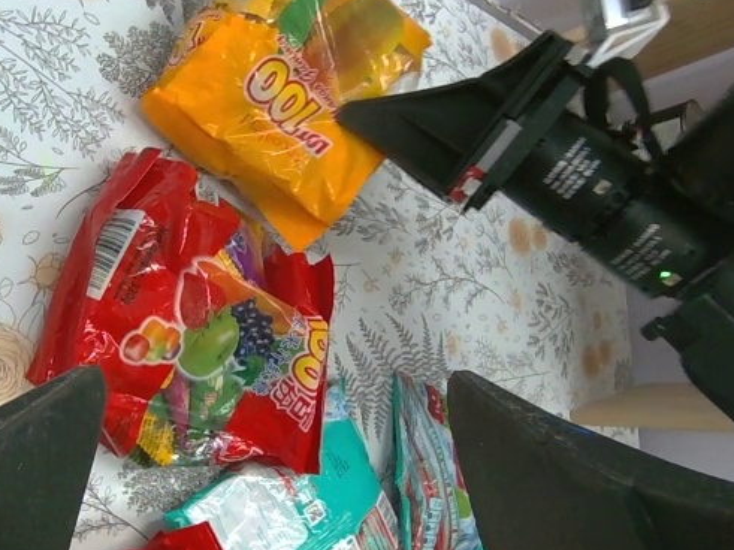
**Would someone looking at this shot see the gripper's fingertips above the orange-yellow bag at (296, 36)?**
no

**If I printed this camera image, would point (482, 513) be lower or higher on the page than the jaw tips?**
lower

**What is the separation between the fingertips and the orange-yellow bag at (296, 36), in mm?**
242 mm

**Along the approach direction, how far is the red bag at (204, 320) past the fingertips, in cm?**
9.4 cm

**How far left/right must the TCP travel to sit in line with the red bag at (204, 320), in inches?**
1.4 in to the left

